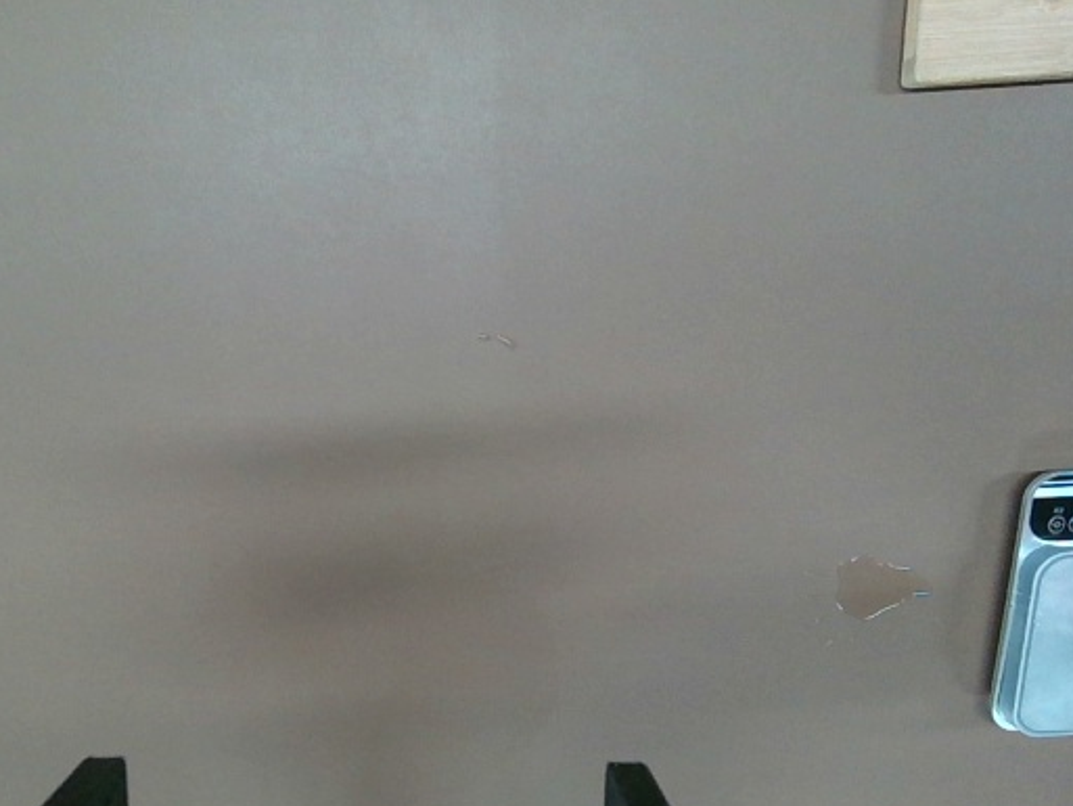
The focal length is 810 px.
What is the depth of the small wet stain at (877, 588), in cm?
60.8
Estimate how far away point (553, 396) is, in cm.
55.3
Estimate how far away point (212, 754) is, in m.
0.623
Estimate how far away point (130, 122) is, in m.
0.502
